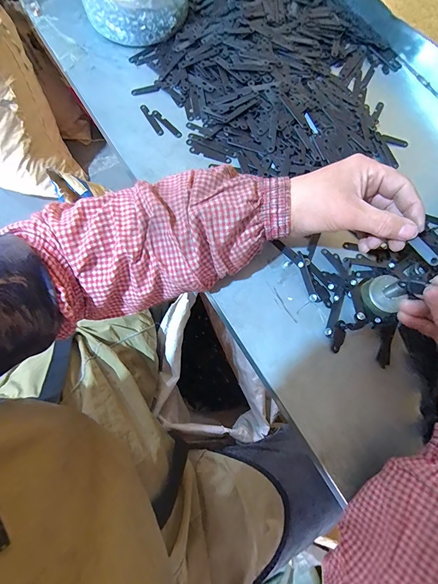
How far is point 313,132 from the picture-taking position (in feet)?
1.208

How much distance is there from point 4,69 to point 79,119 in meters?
0.434

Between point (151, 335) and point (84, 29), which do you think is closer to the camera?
point (84, 29)

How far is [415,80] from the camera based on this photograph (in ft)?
1.383

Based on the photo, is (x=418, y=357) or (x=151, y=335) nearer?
(x=418, y=357)

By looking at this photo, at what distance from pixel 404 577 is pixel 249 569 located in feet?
0.862

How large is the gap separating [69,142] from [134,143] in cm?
120.3

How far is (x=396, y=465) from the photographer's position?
0.247 metres

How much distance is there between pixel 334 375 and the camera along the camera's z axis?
0.309 meters

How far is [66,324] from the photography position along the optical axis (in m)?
0.289

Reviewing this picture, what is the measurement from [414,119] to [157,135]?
1.085ft

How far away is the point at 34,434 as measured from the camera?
235 millimetres

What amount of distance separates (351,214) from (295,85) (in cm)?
22.9

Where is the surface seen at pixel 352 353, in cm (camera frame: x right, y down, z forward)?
(13.5, 6.2, 31.8)

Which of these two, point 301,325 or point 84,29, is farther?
point 84,29

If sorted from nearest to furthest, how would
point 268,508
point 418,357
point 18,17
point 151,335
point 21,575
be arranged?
point 21,575
point 418,357
point 268,508
point 151,335
point 18,17

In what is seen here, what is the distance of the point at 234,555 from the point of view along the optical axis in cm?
41.8

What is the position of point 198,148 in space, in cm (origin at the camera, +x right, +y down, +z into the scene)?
(-2.5, -17.5, 38.3)

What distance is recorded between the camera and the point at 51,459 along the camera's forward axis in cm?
23.8

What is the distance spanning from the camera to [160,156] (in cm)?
38.4

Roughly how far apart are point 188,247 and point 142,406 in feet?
0.999

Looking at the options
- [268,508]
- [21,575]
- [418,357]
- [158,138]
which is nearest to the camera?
[21,575]

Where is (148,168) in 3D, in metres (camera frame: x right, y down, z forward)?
(-0.085, -0.150, 0.380)
